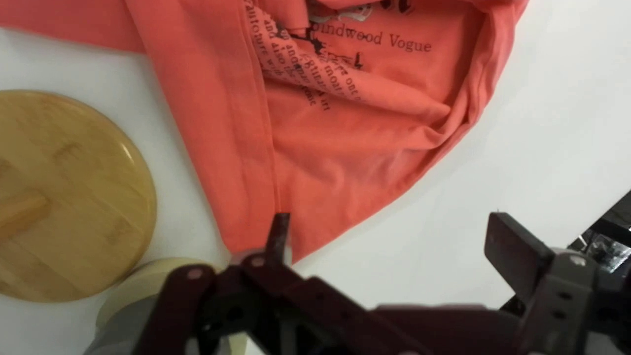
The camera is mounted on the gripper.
Query: How far away does the shirt @ 345,138 sit from the point where this was shot?
Result: Approx. 0.266 m
Query: Distance of the spot at 217,224 relative to the shirt @ 345,138?
Result: Approx. 0.118 m
Query: Guess how far the spot at 43,149 is from the lens.
Result: Approx. 0.251 m
Query: Next, the distance between the spot at 43,149 and the spot at 122,180.
Result: Approx. 0.054 m
